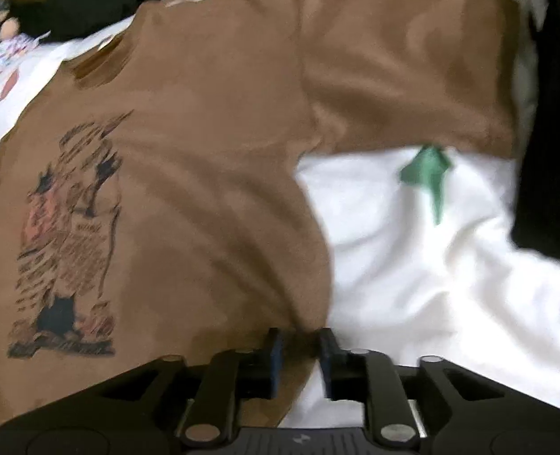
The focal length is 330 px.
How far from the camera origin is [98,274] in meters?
0.244

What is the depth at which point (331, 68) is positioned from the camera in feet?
0.708

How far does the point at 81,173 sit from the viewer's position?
0.963ft

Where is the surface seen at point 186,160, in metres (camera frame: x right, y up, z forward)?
(-0.068, 0.049, 0.231)

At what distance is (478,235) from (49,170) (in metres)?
0.432

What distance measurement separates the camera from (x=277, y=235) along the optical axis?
184mm

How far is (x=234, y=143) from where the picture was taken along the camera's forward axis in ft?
0.729

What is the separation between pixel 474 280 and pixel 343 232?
78 millimetres

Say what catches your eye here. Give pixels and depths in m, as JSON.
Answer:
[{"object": "bedsheet", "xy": [431, 277], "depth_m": 0.157}]

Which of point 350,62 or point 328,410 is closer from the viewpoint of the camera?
point 328,410

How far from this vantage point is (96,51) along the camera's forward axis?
382 mm

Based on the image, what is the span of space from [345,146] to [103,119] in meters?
0.259

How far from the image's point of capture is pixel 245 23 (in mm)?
270

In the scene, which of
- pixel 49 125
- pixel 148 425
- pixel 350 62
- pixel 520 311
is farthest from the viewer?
pixel 49 125

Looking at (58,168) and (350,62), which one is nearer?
(350,62)

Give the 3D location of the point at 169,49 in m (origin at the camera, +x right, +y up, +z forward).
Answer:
(-0.118, 0.188, 0.300)

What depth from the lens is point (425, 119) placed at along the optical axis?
6.88 inches

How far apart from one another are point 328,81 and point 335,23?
0.070 m
